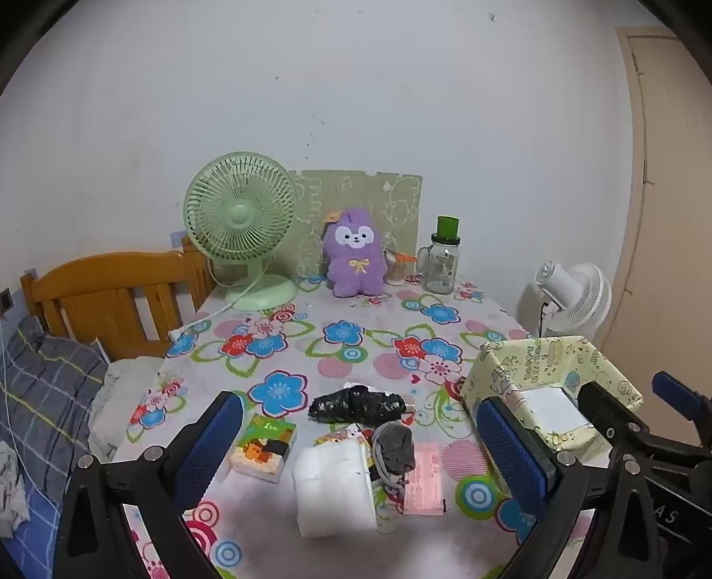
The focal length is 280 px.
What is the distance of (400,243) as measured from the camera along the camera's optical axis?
773 mm

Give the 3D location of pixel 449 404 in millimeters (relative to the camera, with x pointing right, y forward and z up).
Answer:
(127, 344, -154)

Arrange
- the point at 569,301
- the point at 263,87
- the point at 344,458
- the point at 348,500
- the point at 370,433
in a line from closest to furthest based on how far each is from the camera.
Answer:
the point at 348,500 → the point at 344,458 → the point at 370,433 → the point at 263,87 → the point at 569,301

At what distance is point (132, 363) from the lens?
49.8 cm

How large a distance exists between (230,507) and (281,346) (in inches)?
11.47

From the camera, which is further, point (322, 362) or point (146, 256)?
point (146, 256)

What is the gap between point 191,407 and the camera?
1.019 feet

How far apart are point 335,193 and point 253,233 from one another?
0.940ft

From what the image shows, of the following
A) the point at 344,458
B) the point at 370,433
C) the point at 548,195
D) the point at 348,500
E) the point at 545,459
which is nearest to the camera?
the point at 545,459

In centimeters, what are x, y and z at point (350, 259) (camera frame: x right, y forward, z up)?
(-1.2, 63.7, 6.7)

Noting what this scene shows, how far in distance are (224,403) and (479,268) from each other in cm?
87.6

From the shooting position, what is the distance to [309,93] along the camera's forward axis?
580 millimetres

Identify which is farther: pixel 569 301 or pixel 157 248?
pixel 569 301

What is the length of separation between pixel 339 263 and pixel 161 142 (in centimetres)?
60.4

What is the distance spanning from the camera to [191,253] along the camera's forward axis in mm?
640

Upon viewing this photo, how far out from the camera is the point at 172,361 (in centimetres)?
39.8

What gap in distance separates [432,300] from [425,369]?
26.7 cm

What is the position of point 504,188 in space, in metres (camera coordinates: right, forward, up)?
(0.453, 0.745, 0.320)

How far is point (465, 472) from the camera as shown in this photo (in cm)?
24.3

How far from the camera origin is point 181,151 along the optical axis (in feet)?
1.882

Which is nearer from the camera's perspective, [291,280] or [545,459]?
[545,459]

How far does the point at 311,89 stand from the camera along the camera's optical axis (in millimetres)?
576

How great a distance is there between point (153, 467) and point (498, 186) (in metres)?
0.922
